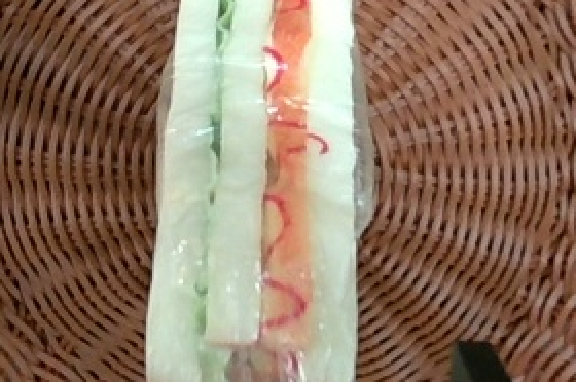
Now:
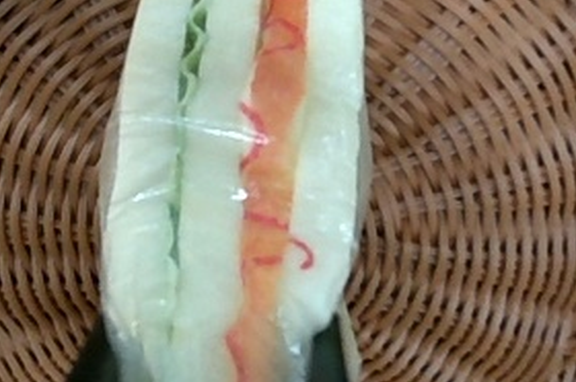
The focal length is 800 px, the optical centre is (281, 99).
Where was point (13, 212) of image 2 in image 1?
[78, 156]
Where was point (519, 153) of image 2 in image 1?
[485, 95]
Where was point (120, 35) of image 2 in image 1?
[168, 6]
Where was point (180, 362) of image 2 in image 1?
[242, 205]
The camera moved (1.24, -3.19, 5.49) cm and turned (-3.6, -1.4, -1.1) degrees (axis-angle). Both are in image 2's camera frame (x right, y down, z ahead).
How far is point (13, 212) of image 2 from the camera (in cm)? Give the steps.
Same point in image 1: (78, 156)
Lens distortion: small
Corrected for the turn = (78, 156) rotated by (3.6, 1.4, 1.1) degrees = (99, 102)
Shift in y = 102 - 212 = -110 px
Pixels from centre = 102 - 99 = 3 px
Depth = (focal length * move down - pixels from centre * move ahead) / shift = (800 * (-3.19) - 3 * 5.49) / (-110) = (-2552 - 16.47) / (-110) = -2568.47 / (-110) = 23.3 cm
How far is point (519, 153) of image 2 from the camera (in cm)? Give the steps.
Same point in image 1: (485, 95)
Lens distortion: small
Corrected for the turn = (485, 95) rotated by (3.6, 1.4, 1.1) degrees = (507, 49)
Shift in y = 49 - 153 = -104 px
Pixels from centre = 49 - 99 = -50 px
Depth = (focal length * move down - pixels from centre * move ahead) / shift = (800 * (-3.19) - (-50) * 5.49) / (-104) = (-2552 - (-274.5)) / (-104) = -2277.5 / (-104) = 21.9 cm
